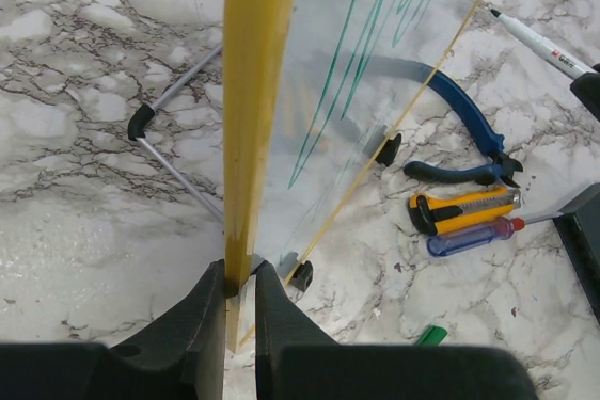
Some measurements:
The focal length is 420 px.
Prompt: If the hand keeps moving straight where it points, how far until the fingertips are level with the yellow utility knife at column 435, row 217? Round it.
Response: 16 cm

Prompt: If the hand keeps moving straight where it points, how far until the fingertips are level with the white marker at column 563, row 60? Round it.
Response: 15 cm

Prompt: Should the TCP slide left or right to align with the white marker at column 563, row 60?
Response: right

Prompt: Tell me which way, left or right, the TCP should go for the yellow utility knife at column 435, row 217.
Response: right

